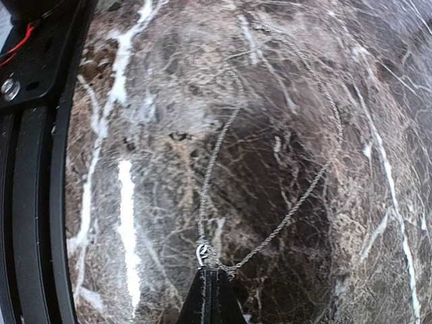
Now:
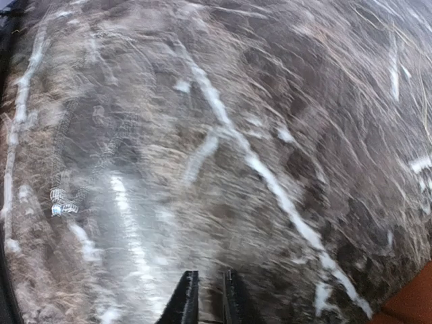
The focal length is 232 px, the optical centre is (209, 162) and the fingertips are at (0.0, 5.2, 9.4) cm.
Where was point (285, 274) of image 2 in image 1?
out of view
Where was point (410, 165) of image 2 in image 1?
out of view
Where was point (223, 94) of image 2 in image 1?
[394, 171]
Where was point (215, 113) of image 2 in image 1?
[388, 191]
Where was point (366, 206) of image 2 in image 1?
out of view
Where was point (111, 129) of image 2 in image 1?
[295, 178]
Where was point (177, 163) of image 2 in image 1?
[357, 238]
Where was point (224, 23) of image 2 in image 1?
[390, 86]
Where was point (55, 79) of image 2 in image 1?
[190, 61]
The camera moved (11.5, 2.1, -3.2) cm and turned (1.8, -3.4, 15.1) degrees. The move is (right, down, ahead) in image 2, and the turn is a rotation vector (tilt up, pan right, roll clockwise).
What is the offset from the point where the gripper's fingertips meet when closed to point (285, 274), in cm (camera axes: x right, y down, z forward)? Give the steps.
Match in image 1: out of view, so can't triangulate
Depth ≈ 10.9 cm
Right of the camera ≈ 4.0 cm
Down from the camera ≈ 5.9 cm
From the fingertips = (right, down, depth) − fingertips = (4.0, 5.9, 10.9) − (0.0, 5.2, 9.4) = (4.0, 0.7, 1.5) cm
Would closing now pinch that exact spot? maybe
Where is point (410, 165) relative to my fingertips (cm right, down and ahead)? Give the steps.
Match in image 1: out of view, so can't triangulate
Depth ≈ 11.8 cm
Right of the camera ≈ 13.8 cm
Down from the camera ≈ 0.2 cm
From the fingertips = (right, down, depth) − fingertips = (13.8, 0.2, 11.8) − (0.0, 5.2, 9.4) = (13.8, -5.0, 2.4) cm
Would closing now pinch that exact spot? no
